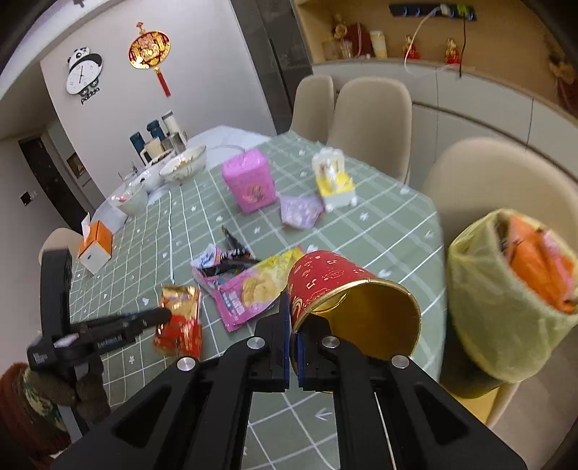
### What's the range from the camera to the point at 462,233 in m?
0.256 m

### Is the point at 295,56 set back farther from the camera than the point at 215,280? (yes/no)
Yes

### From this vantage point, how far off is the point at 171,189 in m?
0.624 m

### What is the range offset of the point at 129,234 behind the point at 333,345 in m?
0.441 m

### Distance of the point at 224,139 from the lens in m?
0.847 m

